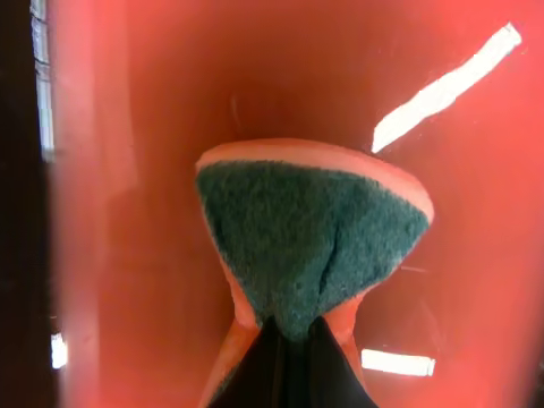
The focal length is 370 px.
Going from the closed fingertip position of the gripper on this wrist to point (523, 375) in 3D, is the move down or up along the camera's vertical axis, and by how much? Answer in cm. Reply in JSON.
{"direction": "down", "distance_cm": 2.4}

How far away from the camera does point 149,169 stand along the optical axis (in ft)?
0.380

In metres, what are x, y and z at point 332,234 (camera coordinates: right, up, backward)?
(0.014, -0.007, -0.081)

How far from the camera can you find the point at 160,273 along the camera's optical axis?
0.408 ft

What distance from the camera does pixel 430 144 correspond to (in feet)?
0.340

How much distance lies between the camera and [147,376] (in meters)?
0.136

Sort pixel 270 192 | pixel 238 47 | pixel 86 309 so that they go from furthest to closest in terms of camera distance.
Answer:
pixel 86 309, pixel 238 47, pixel 270 192

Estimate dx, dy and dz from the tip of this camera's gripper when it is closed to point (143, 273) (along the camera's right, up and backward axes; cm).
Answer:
(-4.8, 1.1, -3.0)

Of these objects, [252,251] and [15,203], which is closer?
[252,251]

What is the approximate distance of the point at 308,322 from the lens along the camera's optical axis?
0.276 ft

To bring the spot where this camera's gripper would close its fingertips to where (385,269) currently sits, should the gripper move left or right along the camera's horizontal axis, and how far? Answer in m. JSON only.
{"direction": "right", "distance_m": 0.022}

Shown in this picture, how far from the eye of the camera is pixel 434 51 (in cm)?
9.7

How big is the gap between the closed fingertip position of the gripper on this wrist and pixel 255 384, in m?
0.035

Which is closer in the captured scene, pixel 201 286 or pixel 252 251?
pixel 252 251

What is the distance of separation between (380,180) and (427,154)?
0.032 metres

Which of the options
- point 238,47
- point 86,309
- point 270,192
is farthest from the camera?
point 86,309

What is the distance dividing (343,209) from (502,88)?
0.060 m

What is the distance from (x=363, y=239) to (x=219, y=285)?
0.189 ft

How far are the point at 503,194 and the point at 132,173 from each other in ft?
0.373

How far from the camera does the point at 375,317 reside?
11.9cm

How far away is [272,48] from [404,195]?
0.180 ft

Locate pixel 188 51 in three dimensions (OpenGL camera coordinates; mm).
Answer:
(-23, 43, -106)

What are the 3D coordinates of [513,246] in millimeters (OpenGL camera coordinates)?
(75, -13, -109)

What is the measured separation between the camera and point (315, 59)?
10.2 cm

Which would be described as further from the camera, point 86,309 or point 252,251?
point 86,309

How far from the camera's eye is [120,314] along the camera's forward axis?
130mm
